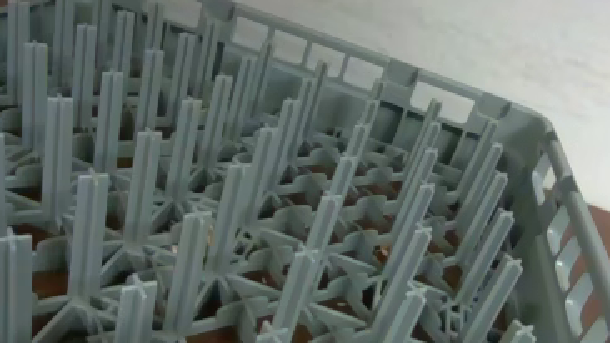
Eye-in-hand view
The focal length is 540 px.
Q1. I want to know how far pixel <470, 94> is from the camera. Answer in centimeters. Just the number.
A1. 51.0

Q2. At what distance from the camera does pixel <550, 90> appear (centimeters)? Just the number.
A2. 55.8

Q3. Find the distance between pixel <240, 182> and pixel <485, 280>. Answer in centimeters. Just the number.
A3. 19.9

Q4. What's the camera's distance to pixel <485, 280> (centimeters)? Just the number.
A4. 39.2

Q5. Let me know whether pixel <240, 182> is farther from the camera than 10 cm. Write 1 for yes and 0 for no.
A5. 1

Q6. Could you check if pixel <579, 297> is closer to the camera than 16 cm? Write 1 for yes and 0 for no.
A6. 0

